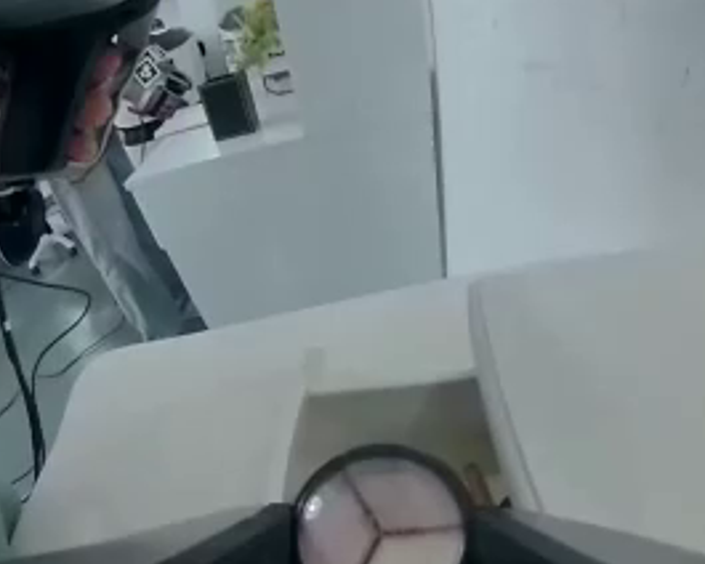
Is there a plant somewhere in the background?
Yes, there is a yellow-green plant near the top of the photo.
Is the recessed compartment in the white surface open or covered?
Open, at least partly
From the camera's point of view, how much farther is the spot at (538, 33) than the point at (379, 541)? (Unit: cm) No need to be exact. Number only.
22
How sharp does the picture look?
It is fairly soft and blurry, with little fine detail.
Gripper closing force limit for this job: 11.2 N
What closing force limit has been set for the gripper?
11.2 N
